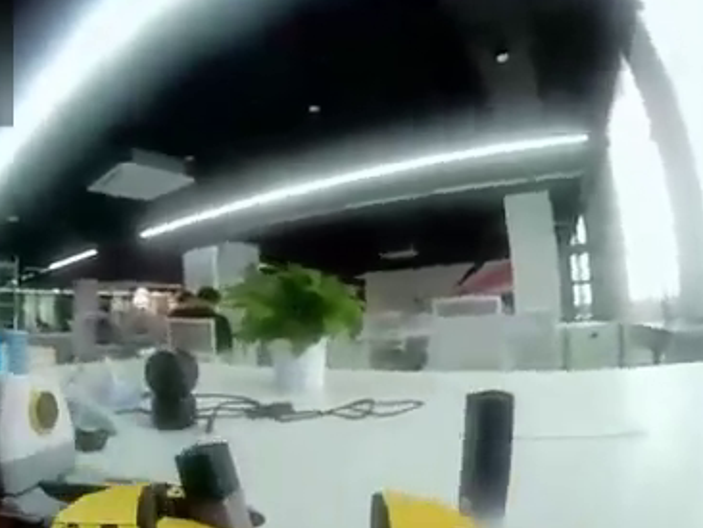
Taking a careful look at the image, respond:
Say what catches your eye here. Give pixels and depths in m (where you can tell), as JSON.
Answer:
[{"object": "bottle", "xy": [216, 477], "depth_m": 0.159}, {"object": "cable", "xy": [298, 406]}, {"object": "potted plant", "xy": [294, 323], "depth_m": 0.931}, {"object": "table", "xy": [684, 496]}, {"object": "cap", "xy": [483, 454], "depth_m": 0.243}]

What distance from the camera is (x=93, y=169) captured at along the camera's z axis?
339.5 centimetres

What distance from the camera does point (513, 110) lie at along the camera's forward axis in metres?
3.210

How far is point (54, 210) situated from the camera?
3.982m

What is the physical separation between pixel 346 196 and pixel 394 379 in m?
3.982

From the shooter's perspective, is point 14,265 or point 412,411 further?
point 14,265

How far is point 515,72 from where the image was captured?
2699 millimetres

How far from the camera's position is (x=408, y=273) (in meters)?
5.131

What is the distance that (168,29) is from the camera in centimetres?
199.6

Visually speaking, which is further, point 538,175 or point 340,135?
point 538,175

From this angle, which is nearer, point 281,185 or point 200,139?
point 200,139

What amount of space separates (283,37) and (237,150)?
1.552m

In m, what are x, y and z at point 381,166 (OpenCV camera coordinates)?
(0.318, -0.981, 4.012)

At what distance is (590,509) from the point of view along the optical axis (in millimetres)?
268

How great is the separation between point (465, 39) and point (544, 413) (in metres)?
2.541

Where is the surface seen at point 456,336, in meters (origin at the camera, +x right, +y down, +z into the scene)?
(0.405, 0.269, 1.501)

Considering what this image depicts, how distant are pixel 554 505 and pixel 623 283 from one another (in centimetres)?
405.3

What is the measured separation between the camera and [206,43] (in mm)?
2194
